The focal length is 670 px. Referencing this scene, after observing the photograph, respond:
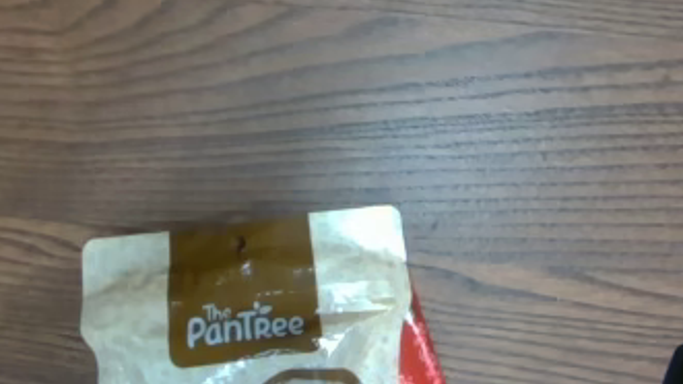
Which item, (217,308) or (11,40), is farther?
(11,40)

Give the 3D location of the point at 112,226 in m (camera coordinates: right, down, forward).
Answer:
(-0.116, 0.017, 0.333)

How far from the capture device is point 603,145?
13.59 inches

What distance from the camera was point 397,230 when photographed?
32.9cm

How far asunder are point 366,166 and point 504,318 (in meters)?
0.101

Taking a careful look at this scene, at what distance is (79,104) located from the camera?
0.334 m

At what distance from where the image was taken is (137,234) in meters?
0.333

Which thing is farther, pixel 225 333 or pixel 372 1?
pixel 372 1

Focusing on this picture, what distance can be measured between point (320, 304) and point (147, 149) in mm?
117

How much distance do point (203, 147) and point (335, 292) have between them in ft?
0.321

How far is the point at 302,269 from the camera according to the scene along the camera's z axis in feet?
1.037

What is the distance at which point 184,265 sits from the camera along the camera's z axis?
1.044 ft

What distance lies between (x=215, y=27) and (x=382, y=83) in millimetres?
91

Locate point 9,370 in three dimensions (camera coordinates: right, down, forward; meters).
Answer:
(-0.166, 0.089, 0.329)

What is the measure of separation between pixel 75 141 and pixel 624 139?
0.913 feet

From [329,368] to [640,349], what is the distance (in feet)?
0.508

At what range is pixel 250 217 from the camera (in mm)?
336

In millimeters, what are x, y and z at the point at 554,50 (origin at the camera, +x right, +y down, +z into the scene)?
(108, -73, 346)

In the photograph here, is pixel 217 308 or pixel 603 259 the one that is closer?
pixel 217 308

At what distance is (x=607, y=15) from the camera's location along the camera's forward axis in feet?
1.140

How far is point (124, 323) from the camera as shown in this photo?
31.0 centimetres
